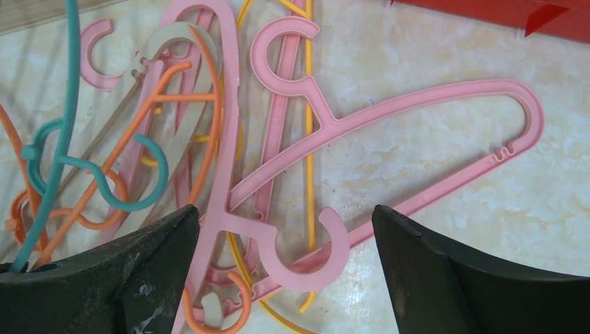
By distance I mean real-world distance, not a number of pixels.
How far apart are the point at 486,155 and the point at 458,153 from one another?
2.6 cm

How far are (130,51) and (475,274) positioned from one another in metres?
0.356

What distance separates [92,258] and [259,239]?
0.606ft

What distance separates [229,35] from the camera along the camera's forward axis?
0.287 metres

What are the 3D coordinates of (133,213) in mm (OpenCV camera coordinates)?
(-154, 43, 285)

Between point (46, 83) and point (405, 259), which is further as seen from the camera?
point (46, 83)

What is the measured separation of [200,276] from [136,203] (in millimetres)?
89

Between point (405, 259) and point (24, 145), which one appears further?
point (24, 145)

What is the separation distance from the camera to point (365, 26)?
12.58 inches

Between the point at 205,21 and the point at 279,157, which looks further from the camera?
the point at 205,21

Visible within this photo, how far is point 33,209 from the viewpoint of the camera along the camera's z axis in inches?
11.26

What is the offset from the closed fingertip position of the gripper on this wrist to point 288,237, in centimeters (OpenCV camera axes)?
(-0.3, 4.8, 15.1)

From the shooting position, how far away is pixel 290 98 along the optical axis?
1.022ft

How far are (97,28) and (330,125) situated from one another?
265 millimetres

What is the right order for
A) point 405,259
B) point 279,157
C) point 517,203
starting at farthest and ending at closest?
point 517,203 > point 279,157 > point 405,259

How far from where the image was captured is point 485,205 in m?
0.306

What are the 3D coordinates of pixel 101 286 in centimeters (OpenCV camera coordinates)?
(-4.7, 2.8, 7.2)

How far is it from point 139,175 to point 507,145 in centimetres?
38.1

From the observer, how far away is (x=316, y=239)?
0.301m

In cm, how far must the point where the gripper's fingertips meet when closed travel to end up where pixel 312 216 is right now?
15.0

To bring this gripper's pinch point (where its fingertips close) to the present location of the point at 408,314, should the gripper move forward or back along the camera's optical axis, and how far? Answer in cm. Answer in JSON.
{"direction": "back", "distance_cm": 4.2}

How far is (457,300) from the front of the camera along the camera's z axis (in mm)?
76

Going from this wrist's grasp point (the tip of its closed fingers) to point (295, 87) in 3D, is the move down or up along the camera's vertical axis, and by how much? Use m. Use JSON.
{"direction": "up", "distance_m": 0.099}

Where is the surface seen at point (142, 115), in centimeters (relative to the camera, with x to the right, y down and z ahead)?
(-14.4, -5.1, 28.1)

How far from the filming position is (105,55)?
31.2cm

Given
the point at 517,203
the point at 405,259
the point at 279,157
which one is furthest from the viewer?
the point at 517,203

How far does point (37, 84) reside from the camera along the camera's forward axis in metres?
0.308
